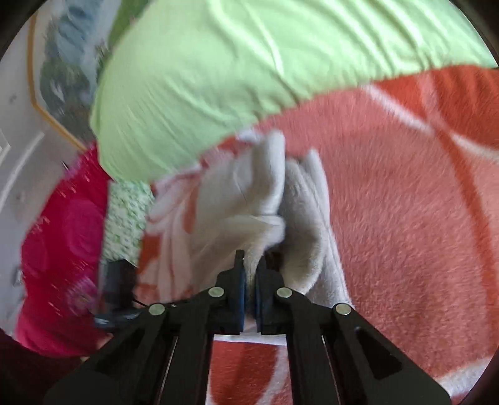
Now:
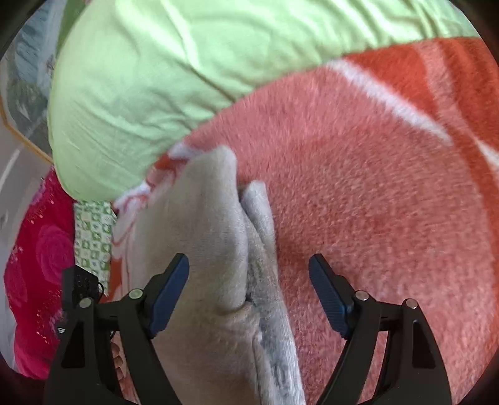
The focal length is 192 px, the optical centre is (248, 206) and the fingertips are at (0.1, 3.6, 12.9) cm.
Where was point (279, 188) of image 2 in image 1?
[329, 160]
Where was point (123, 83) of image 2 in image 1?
[217, 73]
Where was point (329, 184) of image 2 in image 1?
[361, 157]
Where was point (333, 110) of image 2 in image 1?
[363, 114]
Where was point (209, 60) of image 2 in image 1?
[290, 73]
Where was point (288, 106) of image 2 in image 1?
[336, 110]
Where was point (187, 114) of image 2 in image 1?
[263, 107]
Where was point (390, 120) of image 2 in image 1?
[397, 121]
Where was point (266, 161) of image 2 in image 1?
[319, 144]
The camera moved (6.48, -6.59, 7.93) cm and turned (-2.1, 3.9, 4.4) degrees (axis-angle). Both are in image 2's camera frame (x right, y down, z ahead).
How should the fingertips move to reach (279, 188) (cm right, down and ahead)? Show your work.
Same point in image 1: (329, 160)
Lens distortion: too large to triangulate
Depth ~ 17.5 cm
Right of the camera = (x - centre x) * depth / focal length = (279 - 248) * 17.5 / 192 = 2.8 cm
Down from the camera = (y - centre y) * depth / focal length = (188 - 206) * 17.5 / 192 = -1.6 cm
From the fingertips = (right, down, depth) - fingertips = (2.8, -1.6, 17.5) - (0.1, 3.6, 12.9) = (2.7, -5.2, 4.6) cm
Between the fingers? no
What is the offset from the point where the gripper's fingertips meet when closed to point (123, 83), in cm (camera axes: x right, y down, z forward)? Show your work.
Same point in image 1: (217, 73)
Lens distortion: too large to triangulate
Depth ~ 15.1 cm
Right of the camera ~ -14.4 cm
Down from the camera ~ -14.3 cm
From the fingertips = (right, down, depth) - fingertips = (-14.4, -14.3, 15.1) - (0.1, 3.6, 12.9) = (-14.5, -17.9, 2.2) cm
Between the fingers? no
